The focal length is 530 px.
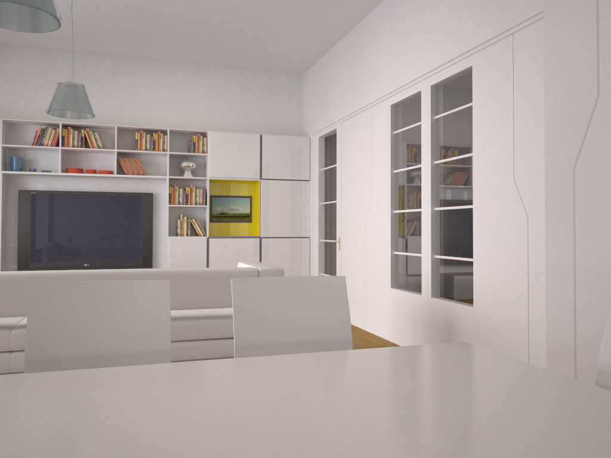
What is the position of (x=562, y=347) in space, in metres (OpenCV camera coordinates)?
(1.43, 0.72, 2.95)

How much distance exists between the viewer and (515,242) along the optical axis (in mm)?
3561

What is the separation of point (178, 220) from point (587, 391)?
6.40 metres

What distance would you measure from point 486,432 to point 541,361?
8.52 feet

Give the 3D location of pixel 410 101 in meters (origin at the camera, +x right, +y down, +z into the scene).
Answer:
(1.00, -1.11, 5.04)

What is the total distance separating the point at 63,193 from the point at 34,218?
0.47 m

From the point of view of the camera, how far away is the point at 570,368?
289 cm

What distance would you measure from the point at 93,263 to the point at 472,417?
6709 millimetres

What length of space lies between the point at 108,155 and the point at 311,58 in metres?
3.09

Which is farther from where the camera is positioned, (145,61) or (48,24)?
(145,61)

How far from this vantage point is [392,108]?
5338 mm

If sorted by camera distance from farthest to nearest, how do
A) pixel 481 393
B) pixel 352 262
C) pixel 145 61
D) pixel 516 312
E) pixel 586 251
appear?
pixel 145 61 → pixel 352 262 → pixel 516 312 → pixel 586 251 → pixel 481 393

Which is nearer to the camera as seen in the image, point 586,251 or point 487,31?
point 586,251

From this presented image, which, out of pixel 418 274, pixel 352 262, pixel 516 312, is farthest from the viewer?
pixel 352 262

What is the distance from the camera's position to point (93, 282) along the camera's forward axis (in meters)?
1.93

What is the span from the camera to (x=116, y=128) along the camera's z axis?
22.8 ft

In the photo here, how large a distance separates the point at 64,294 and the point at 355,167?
4.61m

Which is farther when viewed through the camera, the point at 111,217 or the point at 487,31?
the point at 111,217

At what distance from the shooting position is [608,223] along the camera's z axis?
2665mm

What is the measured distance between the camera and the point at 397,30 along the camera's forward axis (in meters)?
5.20

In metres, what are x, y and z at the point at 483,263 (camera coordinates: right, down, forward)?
(1.31, 0.33, 3.89)

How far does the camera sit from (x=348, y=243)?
6342 millimetres

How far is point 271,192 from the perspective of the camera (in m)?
7.57
